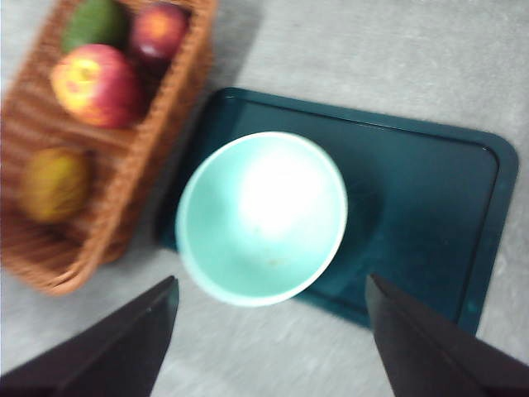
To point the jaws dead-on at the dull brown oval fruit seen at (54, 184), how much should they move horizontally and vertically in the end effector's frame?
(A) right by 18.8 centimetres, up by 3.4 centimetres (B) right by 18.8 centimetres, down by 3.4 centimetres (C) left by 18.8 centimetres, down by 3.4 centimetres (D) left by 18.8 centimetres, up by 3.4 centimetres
(C)

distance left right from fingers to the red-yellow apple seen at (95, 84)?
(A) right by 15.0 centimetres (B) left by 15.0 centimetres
(B)

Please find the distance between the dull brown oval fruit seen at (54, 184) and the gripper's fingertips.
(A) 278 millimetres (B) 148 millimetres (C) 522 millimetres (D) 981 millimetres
(A)

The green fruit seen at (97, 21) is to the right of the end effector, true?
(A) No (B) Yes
(A)

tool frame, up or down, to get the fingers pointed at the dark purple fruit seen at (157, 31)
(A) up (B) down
(A)

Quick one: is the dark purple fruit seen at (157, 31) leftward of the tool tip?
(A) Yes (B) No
(A)

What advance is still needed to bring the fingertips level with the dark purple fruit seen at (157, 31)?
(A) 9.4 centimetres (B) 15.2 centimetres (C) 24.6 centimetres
(C)

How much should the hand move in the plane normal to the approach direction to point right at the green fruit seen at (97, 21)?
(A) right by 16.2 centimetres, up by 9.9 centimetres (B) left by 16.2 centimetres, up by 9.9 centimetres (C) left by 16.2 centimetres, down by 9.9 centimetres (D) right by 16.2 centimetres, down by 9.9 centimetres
(B)

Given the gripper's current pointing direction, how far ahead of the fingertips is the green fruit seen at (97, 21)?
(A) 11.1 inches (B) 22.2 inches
(A)

